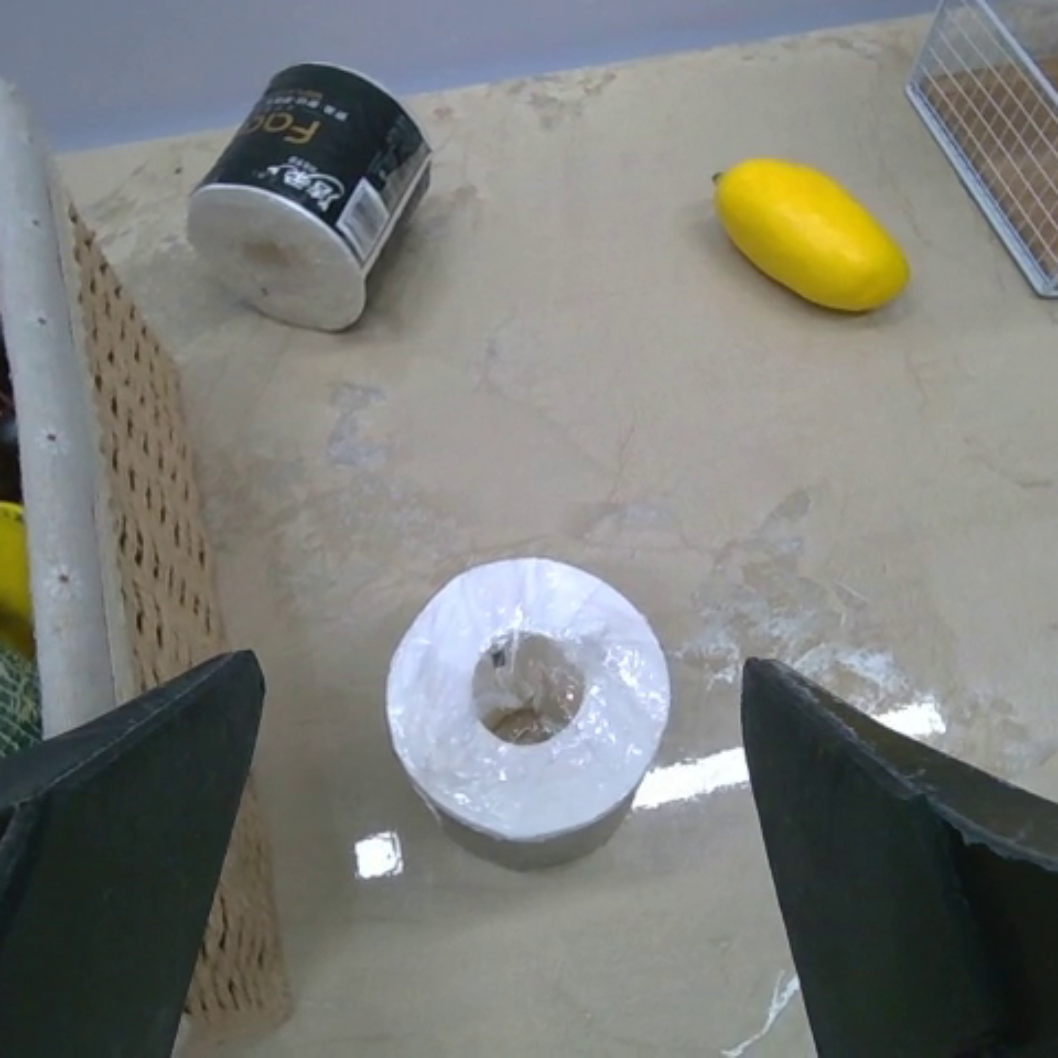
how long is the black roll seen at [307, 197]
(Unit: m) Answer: 0.136 meters
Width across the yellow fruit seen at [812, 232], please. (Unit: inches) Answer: 2.5 inches
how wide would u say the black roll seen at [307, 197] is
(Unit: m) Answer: 0.089 meters
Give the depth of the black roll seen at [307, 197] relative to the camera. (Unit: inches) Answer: 16.5 inches
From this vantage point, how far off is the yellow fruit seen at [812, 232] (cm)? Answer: 46.7 centimeters
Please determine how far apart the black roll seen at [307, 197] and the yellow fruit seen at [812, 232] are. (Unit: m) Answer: 0.267 meters
